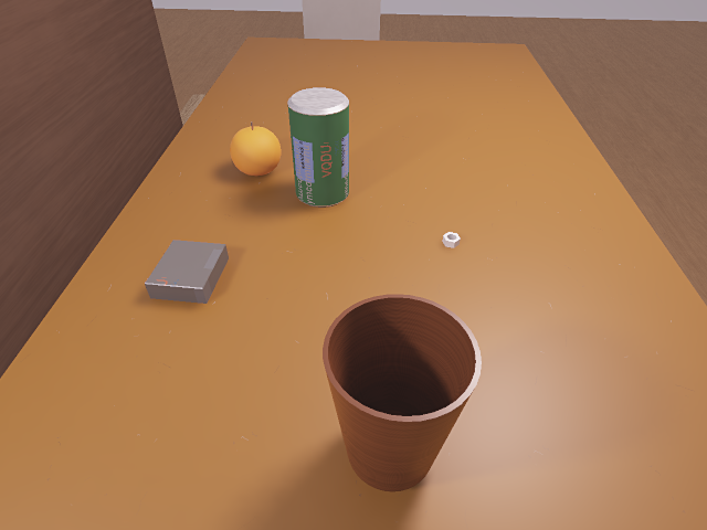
Query: How far off is the can @ (319,146) from whoever took this picture in centimeters? Roughly is fine. Number only.
Result: 51
Query: please estimate depth for the cup @ (400,379)
Answer in centimeters. Roughly is fine. Number only.
Result: 34
Query: what is distance of the box @ (188,272) to the camera
Answer in centimeters. Roughly is fine. Number only.
Result: 45
Query: Work out how far the point at (335,124) is from the camera's viewpoint. Answer in centimeters. Roughly is fine. Number only.
Result: 50
Query: How far is it from the cup @ (400,379) over to the can @ (319,146) in centimeters? Roughly is fine. Number only.
Result: 28
Query: Range to the point at (551,318) in centimeters? Roughly is fine. Number only.
Result: 44
Query: Which is the more distant of the point at (422,317) and the point at (307,147)?
Result: point at (307,147)
Query: Between the point at (350,293) and the point at (343,385), which is at greater depth?
Result: point at (350,293)
